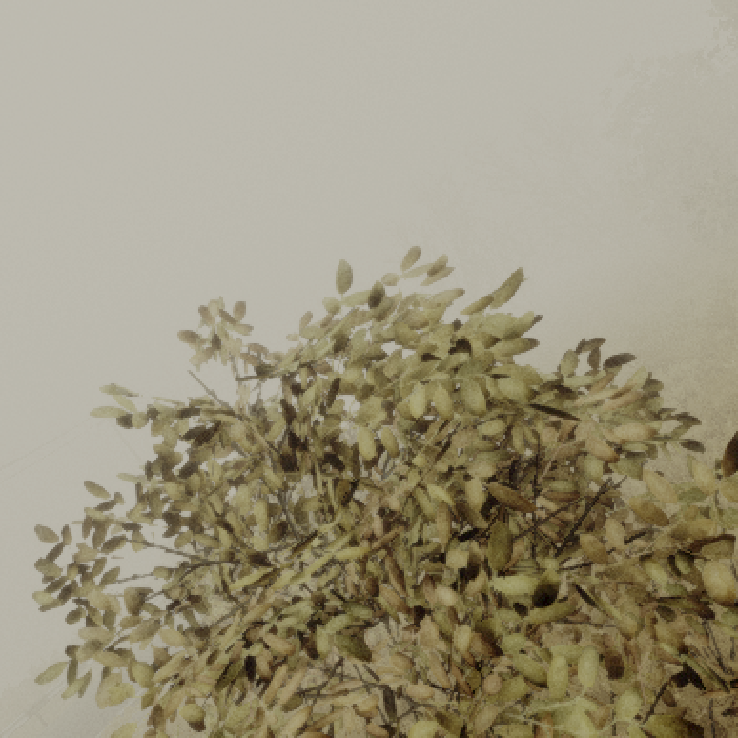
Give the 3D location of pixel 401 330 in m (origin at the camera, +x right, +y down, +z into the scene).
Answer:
(0.11, -0.14, 2.48)

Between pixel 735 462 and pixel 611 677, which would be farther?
pixel 611 677

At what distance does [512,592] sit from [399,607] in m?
0.46

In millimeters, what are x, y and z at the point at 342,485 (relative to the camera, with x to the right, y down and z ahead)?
(-107, 422, 2145)

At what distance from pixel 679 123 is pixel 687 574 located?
3231 centimetres

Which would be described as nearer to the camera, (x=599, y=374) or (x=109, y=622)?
(x=109, y=622)

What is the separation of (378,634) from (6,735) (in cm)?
1705

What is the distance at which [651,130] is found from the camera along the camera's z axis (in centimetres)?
3183

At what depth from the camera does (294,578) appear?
181cm

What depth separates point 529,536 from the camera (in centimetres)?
270

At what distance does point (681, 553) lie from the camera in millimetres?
2217

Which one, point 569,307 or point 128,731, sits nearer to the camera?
point 128,731

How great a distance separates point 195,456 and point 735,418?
6.90 m

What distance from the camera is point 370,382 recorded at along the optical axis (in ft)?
8.28

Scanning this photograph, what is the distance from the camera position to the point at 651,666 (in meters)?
4.81

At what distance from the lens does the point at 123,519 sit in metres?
3.39

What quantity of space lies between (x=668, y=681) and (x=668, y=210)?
1115 inches

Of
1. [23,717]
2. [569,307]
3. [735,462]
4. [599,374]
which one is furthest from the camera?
[569,307]

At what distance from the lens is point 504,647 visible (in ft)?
6.29

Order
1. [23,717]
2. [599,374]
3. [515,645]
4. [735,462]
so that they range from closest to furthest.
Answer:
[515,645] → [735,462] → [599,374] → [23,717]

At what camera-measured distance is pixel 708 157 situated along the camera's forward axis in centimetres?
2335

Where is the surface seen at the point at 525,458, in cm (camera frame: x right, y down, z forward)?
(80, 50, 339)

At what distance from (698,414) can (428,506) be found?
7.79 meters
